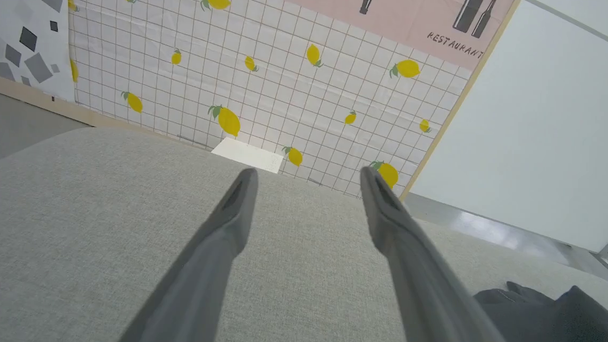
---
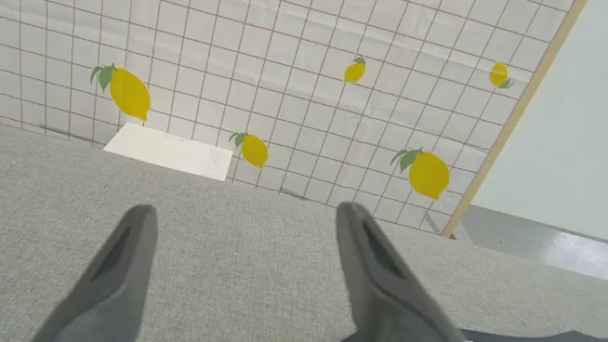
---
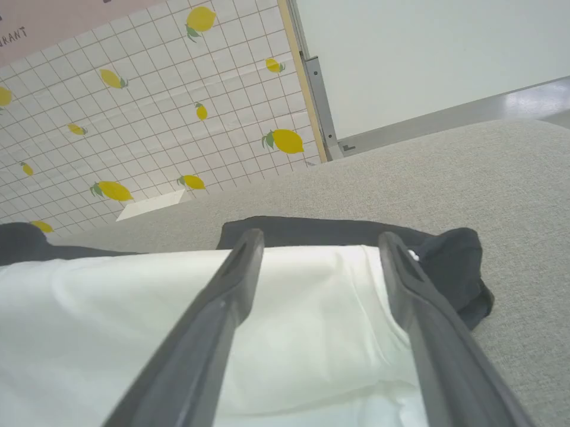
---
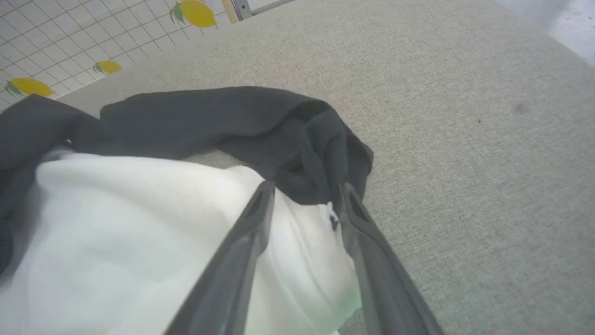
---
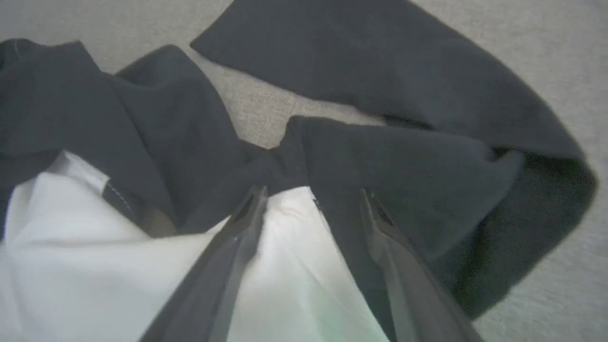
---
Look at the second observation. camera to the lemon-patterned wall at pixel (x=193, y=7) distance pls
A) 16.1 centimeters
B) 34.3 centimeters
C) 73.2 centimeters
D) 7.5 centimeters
C)

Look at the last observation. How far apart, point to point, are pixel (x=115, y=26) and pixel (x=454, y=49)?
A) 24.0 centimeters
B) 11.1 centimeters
A)

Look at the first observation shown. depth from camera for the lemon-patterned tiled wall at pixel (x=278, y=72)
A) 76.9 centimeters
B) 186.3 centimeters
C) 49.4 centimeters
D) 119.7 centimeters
A)

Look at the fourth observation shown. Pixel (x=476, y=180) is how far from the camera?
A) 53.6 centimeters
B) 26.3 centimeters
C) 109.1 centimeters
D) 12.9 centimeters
D)

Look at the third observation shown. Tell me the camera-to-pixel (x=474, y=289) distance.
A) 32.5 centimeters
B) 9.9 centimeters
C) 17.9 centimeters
C)

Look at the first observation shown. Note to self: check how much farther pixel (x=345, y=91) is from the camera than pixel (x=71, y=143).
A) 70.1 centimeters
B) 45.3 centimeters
B)

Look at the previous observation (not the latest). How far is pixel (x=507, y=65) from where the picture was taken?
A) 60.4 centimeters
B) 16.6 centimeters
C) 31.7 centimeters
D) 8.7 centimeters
B)

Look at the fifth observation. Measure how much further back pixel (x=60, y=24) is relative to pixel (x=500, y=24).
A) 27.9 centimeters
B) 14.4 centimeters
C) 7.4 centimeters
C)

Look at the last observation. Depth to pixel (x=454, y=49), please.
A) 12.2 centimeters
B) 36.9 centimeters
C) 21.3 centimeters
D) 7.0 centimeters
A)

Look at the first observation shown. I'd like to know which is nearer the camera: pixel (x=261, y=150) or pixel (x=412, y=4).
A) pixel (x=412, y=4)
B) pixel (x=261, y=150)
A)

